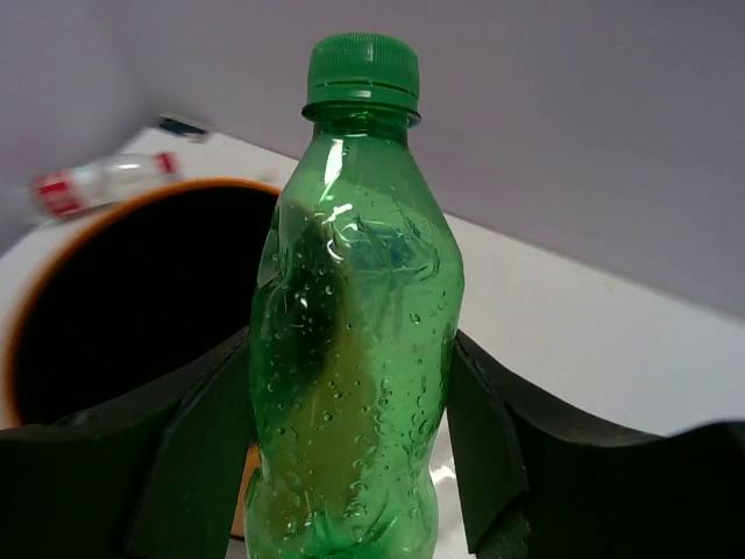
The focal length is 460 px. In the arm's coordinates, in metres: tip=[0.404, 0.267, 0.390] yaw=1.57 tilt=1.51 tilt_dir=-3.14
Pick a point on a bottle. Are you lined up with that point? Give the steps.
Bottle: pixel (357, 296)
Where the gripper would land, going straight down: (353, 337)
Offset right in the image ≈ 0.005 m
Offset up in the image ≈ -0.015 m (measured in the arm's xy plane; from this camera angle, the point appears above the landing spot)
Image right, in the arm's axes = (cos(yaw), sin(yaw)) = (cos(1.57), sin(1.57)) = (0.001, 1.000)
Image up, in the arm's axes = (-sin(yaw), cos(yaw)) = (-1.000, 0.001)
Move = offset right × image right + offset up × image up = 0.005 × (0.001, 1.000) + (-0.015) × (-1.000, 0.001) = (0.015, 0.005) m
Goal = tip + move = (0.404, 0.267) + (0.015, 0.005) = (0.419, 0.272) m
Length of the move = √(0.015² + 0.005²) = 0.016 m
Lined up (within 0.02 m)? 0.016 < 0.02, so yes
